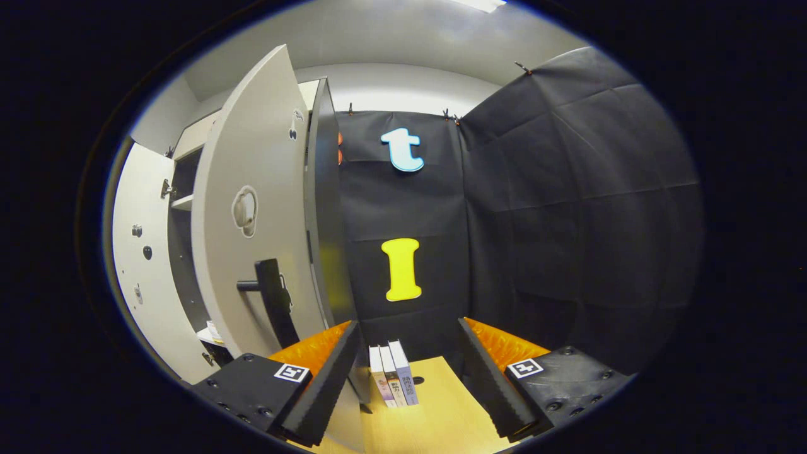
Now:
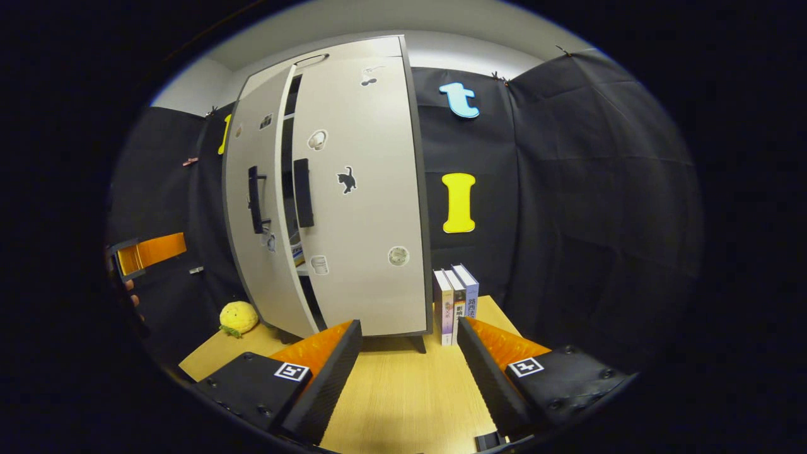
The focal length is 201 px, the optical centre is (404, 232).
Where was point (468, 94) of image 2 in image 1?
[413, 141]
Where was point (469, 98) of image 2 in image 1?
[413, 147]
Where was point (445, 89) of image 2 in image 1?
[387, 138]
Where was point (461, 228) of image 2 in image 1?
[406, 295]
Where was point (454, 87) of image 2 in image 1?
[397, 134]
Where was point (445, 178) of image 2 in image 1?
[385, 245]
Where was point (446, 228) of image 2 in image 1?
[390, 297]
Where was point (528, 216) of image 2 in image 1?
[481, 273]
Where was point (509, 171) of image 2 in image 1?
[457, 227]
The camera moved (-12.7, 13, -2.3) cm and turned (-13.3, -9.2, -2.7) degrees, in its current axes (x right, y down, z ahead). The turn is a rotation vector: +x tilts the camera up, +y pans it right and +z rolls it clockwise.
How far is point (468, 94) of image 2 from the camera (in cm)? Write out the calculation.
Match in image 1: (413, 141)
Lens distortion: too large to triangulate
Depth by eye ≈ 78.3 cm
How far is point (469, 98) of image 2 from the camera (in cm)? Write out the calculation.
Match in image 1: (413, 147)
Lens distortion: too large to triangulate
Depth by eye ≈ 78.7 cm
